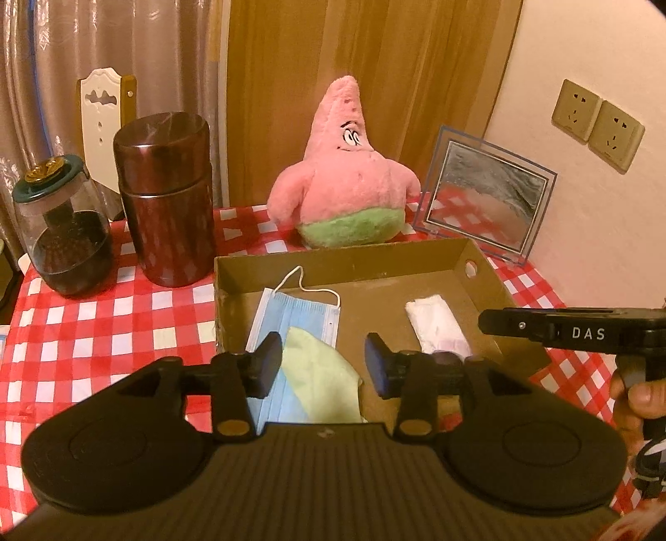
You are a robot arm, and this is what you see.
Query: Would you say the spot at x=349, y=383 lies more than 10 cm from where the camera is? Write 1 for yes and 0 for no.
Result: 1
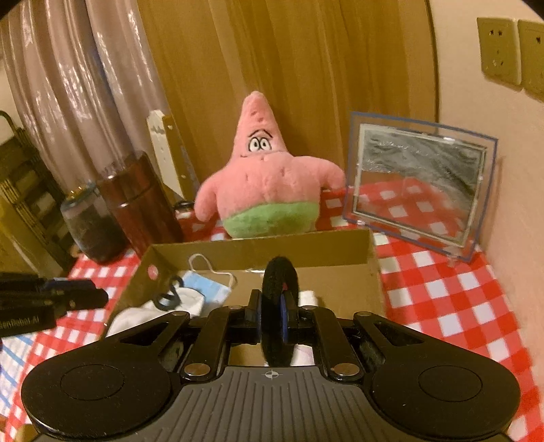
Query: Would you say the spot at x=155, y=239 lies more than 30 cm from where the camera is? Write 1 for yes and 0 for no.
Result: 1
